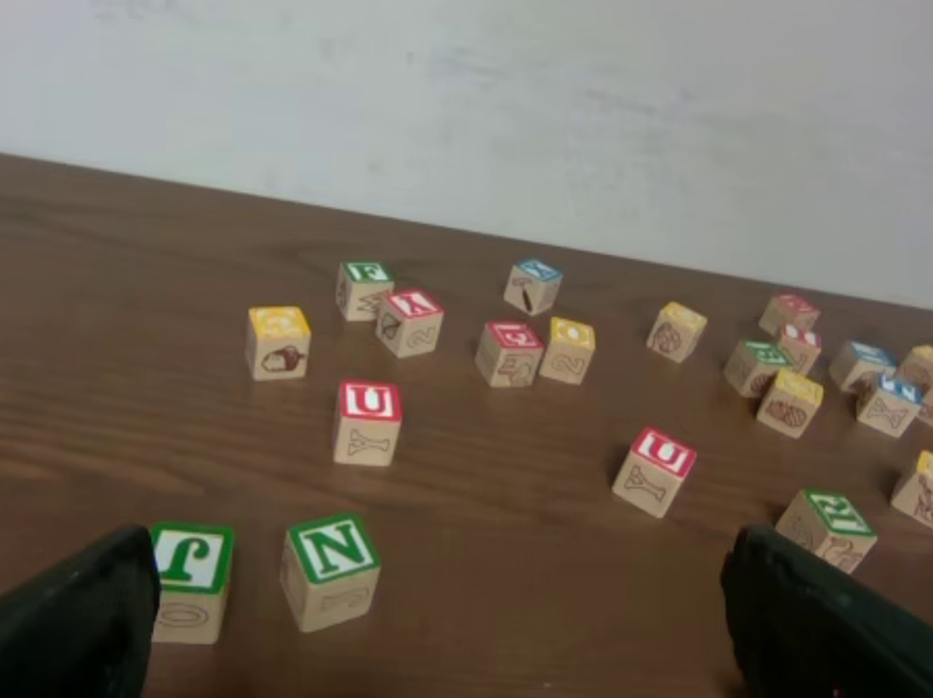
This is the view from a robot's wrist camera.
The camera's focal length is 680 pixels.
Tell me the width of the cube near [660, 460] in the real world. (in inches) about 1.1in
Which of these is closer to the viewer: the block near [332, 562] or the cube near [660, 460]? the block
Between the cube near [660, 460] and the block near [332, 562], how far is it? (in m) about 0.184m
